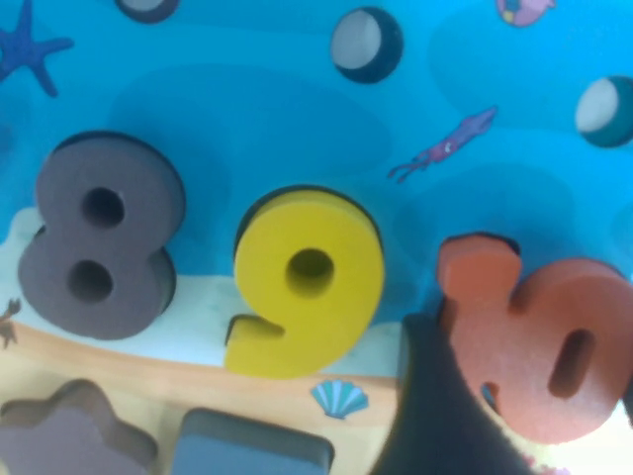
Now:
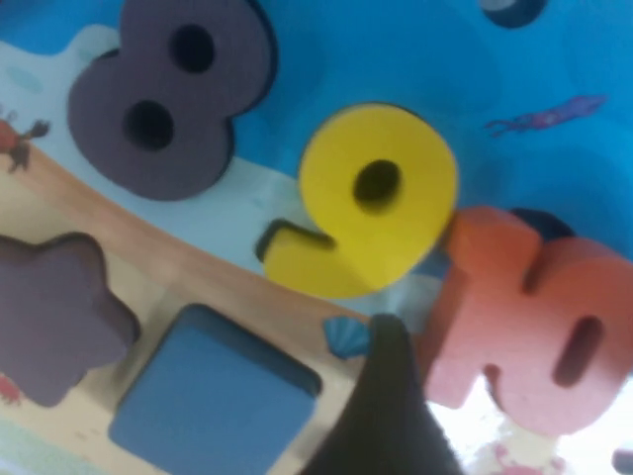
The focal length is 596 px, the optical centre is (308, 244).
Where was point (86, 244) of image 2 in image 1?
[84, 388]
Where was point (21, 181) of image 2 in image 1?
[15, 352]
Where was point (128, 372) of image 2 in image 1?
out of view
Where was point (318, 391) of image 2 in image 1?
[332, 454]
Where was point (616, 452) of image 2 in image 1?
out of view
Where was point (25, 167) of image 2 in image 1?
[14, 340]
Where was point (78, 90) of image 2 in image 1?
[23, 272]
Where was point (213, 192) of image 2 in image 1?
[171, 311]
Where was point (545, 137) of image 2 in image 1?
[448, 166]
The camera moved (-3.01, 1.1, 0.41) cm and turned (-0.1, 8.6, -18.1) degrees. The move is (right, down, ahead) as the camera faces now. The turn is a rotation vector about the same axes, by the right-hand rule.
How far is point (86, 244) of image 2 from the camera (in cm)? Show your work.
In image 1: (84, 388)
Lens distortion: small
With the camera's turn undone = (84, 388) rotated by (0.1, -8.6, 18.1) degrees = (-61, 301)
Disparity in x = -61 − 86 = -147 px
Pixels from centre = -61 − 308 = -369 px
Depth = (focal length × move right − pixels from centre × move ahead) / disparity = (596 × (-3.01) − (-369) × 0.41) / (-147) = (-1793.96 − (-151.29)) / (-147) = -1642.67 / (-147) = 11.2 cm
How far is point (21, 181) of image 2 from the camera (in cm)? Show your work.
In image 1: (15, 352)
Lens distortion: small
With the camera's turn undone = (15, 352) rotated by (0.1, -8.6, 18.1) degrees = (-126, 241)
Disparity in x = -126 − 21 = -147 px
Pixels from centre = -126 − 308 = -434 px
Depth = (focal length × move right − pixels from centre × move ahead) / disparity = (596 × (-3.01) − (-434) × 0.41) / (-147) = (-1793.96 − (-177.94)) / (-147) = -1616.02 / (-147) = 11.0 cm
